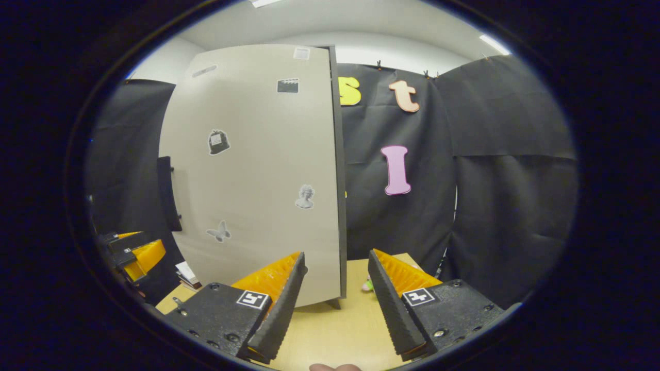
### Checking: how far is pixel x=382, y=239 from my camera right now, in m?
approx. 0.937 m

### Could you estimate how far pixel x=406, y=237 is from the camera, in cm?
approx. 93.9 cm

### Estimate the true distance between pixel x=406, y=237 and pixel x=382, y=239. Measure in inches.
approx. 6.5 in

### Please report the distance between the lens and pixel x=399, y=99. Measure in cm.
approx. 84.6 cm

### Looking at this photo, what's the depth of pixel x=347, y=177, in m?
approx. 0.881 m

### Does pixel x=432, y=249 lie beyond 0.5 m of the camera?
yes

